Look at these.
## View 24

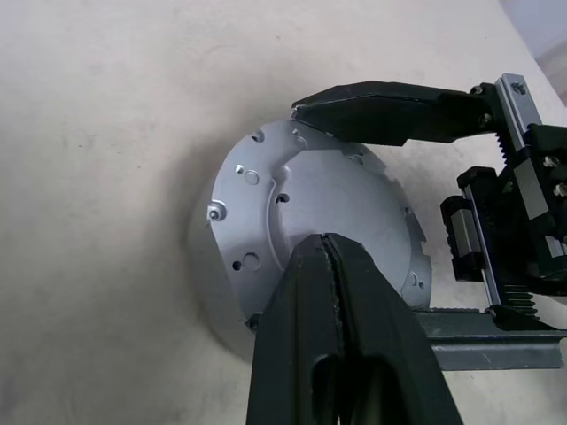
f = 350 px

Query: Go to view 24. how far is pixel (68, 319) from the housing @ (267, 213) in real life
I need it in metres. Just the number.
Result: 0.068
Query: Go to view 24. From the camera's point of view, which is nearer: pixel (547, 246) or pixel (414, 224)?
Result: pixel (547, 246)
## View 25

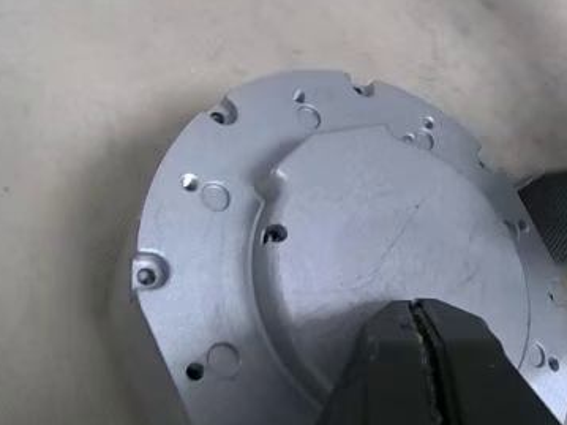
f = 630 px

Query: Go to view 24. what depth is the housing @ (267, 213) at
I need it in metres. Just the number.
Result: 0.108
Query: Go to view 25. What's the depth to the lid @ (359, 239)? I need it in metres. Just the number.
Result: 0.113
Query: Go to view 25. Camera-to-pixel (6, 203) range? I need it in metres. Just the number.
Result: 0.126
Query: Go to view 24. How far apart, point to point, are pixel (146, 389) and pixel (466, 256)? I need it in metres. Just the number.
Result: 0.115
